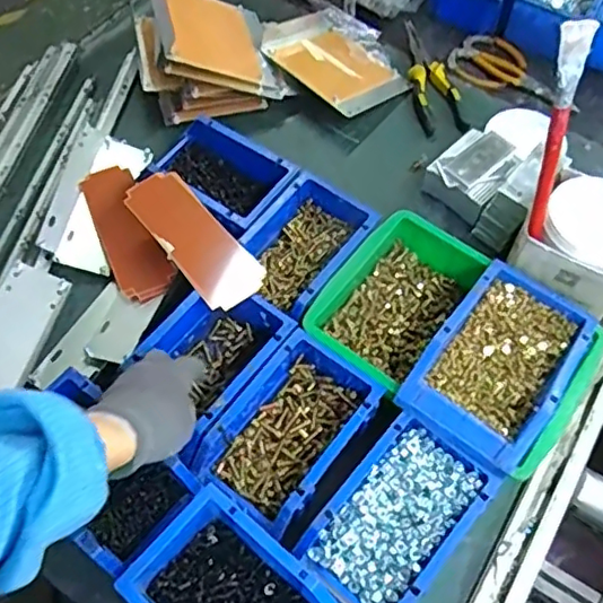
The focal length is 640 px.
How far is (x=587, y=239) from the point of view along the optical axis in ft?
2.01

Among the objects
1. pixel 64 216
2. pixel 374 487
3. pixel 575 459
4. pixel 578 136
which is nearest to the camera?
pixel 374 487

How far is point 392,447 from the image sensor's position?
55.5 centimetres

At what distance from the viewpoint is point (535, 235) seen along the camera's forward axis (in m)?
0.62

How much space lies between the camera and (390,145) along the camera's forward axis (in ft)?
2.62

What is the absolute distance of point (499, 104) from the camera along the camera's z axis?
819mm

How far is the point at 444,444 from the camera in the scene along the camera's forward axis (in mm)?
554

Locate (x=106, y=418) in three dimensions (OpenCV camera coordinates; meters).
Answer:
(-0.139, 0.083, 0.456)

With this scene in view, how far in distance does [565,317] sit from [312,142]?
0.37 meters

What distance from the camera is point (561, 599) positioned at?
812mm

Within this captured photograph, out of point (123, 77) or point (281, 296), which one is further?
point (123, 77)

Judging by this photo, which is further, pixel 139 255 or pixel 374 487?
pixel 139 255

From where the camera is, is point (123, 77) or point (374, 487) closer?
point (374, 487)

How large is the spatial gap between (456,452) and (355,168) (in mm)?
382

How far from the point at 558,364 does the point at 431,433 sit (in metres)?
0.13

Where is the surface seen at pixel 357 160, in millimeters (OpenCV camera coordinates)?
(69, -174, 792)

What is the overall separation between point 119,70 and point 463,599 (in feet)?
2.39

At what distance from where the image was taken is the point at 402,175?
2.564 ft

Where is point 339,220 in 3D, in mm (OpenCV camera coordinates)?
(41, -88, 698)

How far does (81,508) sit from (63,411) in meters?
0.06

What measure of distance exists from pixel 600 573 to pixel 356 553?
2.428 ft

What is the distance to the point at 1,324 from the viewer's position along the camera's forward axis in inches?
25.28

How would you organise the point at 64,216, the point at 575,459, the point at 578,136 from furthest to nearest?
the point at 578,136 → the point at 64,216 → the point at 575,459
